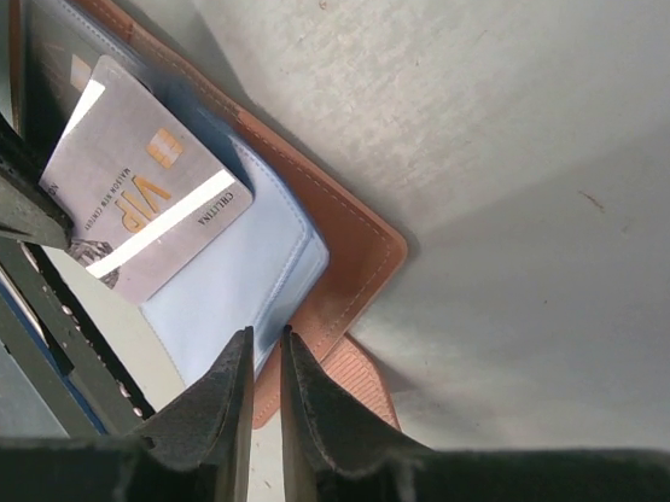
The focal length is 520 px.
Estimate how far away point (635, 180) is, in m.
0.095
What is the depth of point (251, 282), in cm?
15.1
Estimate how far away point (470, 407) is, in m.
0.143
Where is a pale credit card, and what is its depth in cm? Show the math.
Pixel: (151, 197)
Edges: (65, 129), (193, 256)
Apparent size = √((193 - 65)² + (256 - 129)²) = 180 px
Actual size ≈ 5.5 cm
Distance from the camera = focal length · actual size / apparent size = 520 · 5.5 / 180 = 15.9 cm
